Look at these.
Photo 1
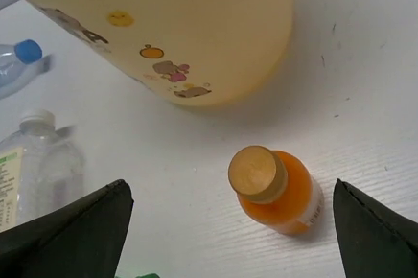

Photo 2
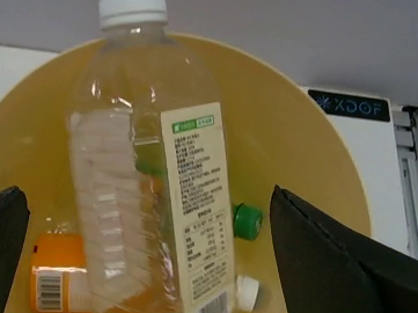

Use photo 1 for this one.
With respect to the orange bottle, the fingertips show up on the left side of the frame.
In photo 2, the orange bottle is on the left.
